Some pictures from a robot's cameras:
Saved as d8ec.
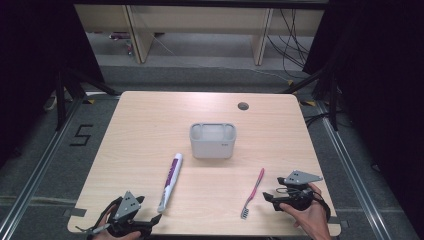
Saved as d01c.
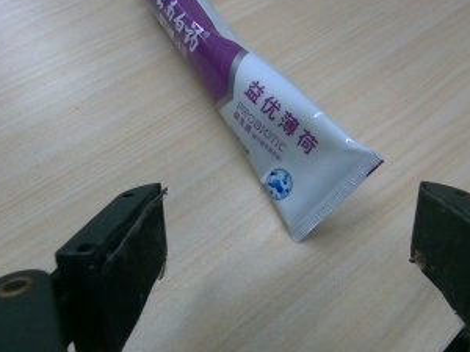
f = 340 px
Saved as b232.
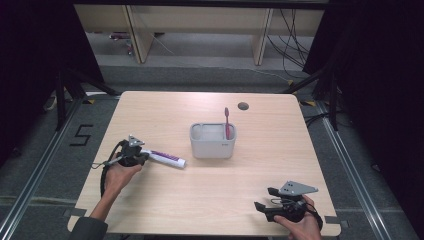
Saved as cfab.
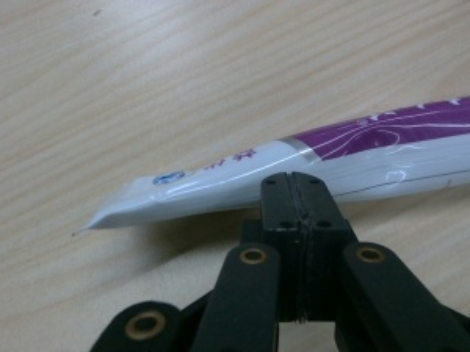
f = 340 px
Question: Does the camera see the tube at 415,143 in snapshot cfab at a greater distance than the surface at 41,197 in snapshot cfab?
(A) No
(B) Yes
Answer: A

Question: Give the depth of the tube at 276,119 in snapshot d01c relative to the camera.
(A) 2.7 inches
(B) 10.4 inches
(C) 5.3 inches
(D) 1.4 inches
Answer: C

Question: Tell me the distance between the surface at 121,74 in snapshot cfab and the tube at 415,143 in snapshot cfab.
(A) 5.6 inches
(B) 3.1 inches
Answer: A

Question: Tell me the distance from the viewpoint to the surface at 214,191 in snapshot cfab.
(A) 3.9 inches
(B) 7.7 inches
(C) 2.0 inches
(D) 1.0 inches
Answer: A

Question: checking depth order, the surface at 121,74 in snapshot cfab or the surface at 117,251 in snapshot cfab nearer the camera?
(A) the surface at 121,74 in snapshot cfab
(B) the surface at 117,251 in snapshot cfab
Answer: B

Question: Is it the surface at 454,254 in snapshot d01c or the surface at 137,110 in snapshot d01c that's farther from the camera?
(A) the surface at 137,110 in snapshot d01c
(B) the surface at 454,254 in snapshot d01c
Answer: A

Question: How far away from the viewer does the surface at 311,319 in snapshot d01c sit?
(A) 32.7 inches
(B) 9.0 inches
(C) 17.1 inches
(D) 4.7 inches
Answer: D

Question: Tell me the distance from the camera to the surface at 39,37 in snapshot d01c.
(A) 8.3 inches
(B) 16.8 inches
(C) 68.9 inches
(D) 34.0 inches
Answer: A

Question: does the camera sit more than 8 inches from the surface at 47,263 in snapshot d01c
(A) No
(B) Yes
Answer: A

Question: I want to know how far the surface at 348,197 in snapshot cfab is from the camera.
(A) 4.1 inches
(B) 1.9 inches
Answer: A

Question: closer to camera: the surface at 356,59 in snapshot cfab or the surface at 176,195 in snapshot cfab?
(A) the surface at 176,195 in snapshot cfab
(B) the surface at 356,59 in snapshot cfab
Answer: A

